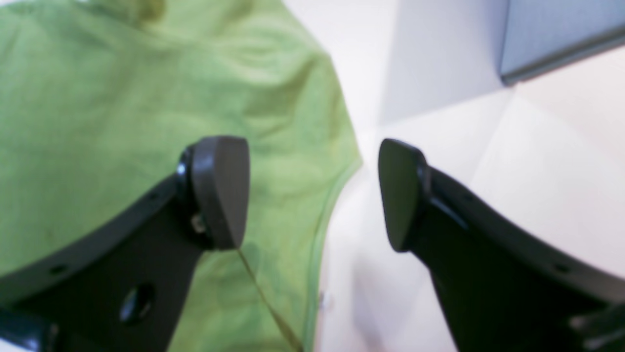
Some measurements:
Is the spot at 216,69 set back farther from the camera than the spot at 621,202?
no
Is the spot at 84,261 set back farther from the camera than the spot at 353,177?
no
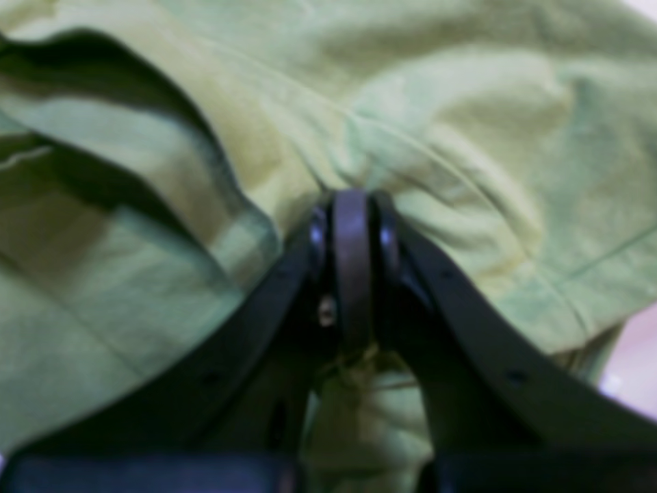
Is the spot at 495,217 set back farther from the camera than the spot at 441,283?
yes
Is the spot at 527,270 set back farther from the camera than the spot at 287,306?
yes
